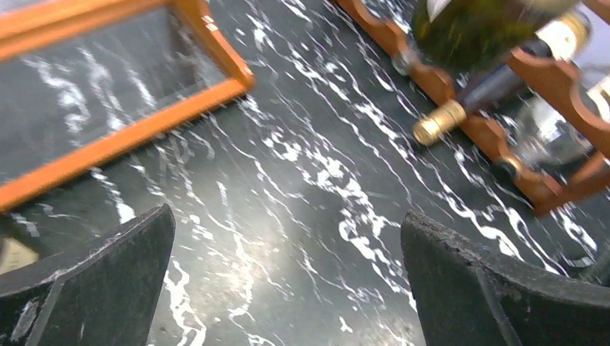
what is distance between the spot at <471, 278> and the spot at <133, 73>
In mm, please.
457
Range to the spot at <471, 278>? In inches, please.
3.7
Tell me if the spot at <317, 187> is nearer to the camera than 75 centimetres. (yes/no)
yes
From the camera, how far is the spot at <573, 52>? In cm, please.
53.8
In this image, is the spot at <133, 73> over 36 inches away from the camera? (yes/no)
no
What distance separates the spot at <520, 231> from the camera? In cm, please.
47.9
